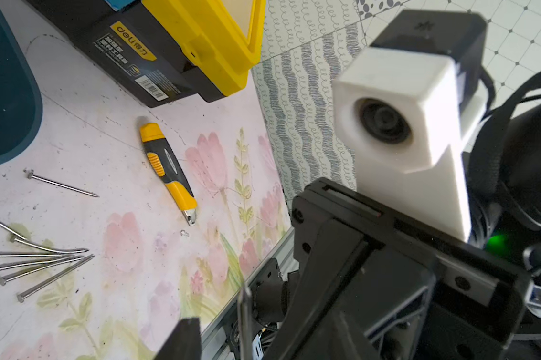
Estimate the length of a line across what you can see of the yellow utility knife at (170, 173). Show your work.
True size ≈ 15.7 cm
Edges: (144, 124), (195, 221)
Size in the image = √((195 − 144)² + (221 − 124)²) = 110 px
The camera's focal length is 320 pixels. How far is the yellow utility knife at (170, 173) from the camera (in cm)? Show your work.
Depth = focal length × true size / size in the image = 320 × 15.7 / 110 = 45.7 cm
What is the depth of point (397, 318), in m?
0.12
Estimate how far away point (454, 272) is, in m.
0.13
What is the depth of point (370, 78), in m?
0.10
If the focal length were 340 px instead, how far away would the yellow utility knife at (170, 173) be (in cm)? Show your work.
Depth = focal length × true size / size in the image = 340 × 15.7 / 110 = 48.5 cm
